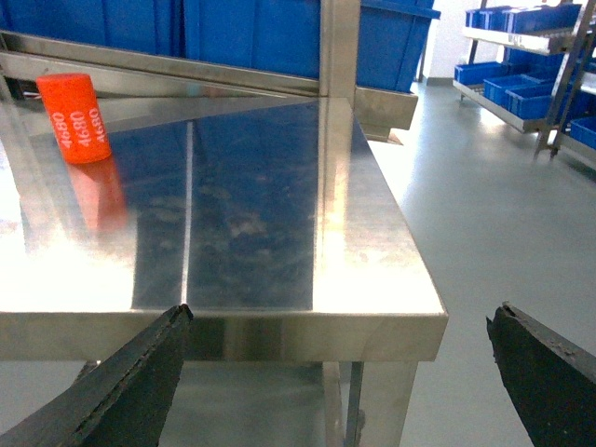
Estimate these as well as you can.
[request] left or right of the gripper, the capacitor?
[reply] left
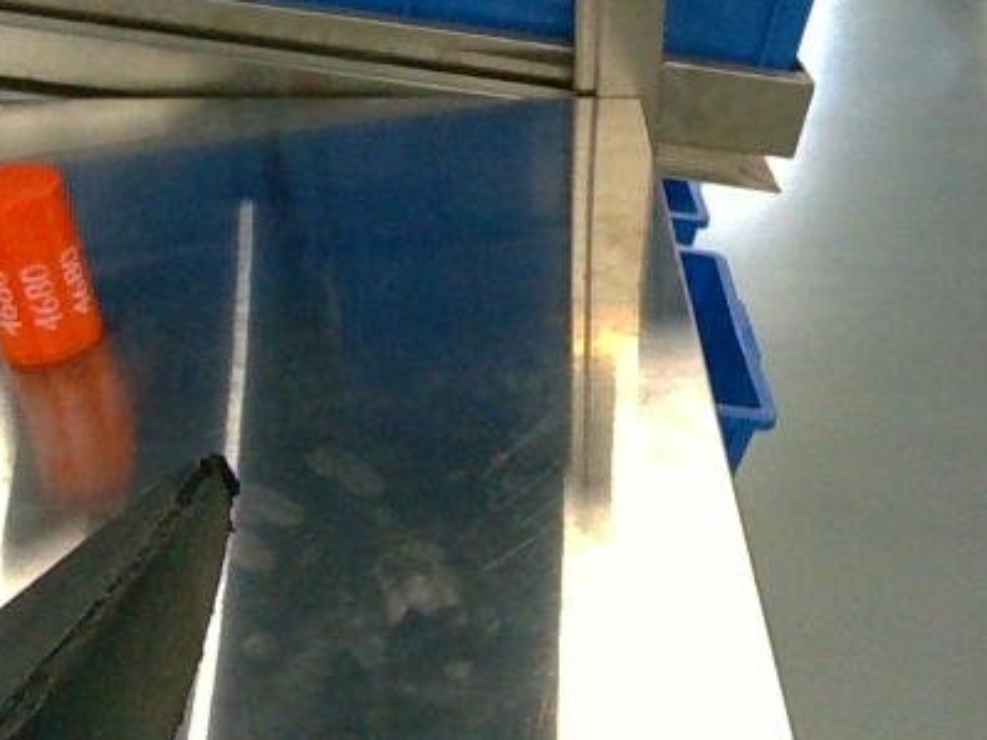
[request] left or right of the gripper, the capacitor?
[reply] left
